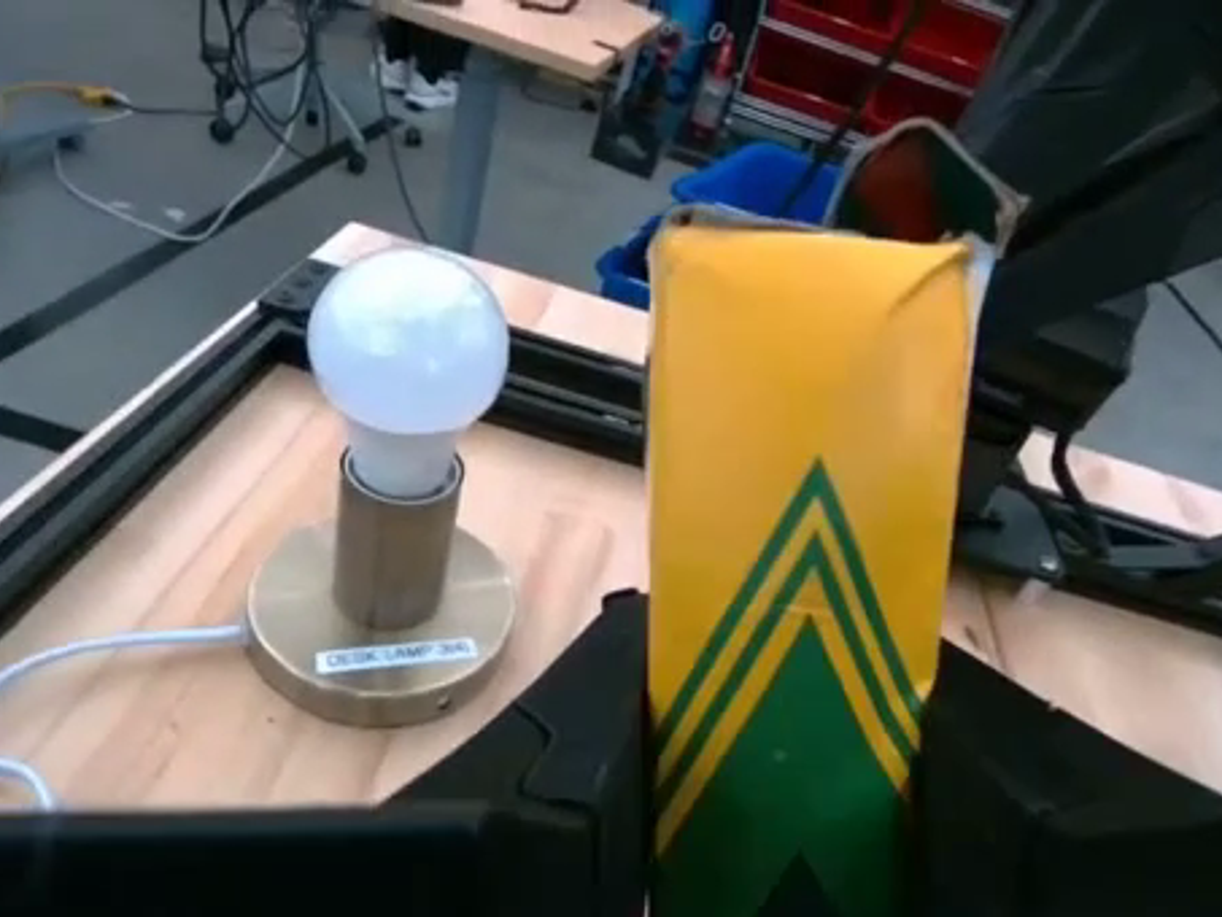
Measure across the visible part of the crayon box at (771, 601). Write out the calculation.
Real span ≈ 2.6 cm
Opposite edges: (650, 595), (941, 610)
Span in pixels = √((941 - 650)² + (610 - 595)²) = 291 px
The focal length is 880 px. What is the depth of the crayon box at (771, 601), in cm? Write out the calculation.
Distance from the camera = focal length · real span / span in pixels = 880 · 2.6 / 291 = 7.9 cm
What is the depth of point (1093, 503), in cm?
53.4
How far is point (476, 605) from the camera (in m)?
0.337
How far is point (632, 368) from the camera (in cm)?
51.1
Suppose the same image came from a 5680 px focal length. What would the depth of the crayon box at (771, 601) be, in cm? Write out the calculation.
Distance from the camera = focal length · real span / span in pixels = 5680 · 2.6 / 291 = 50.7 cm
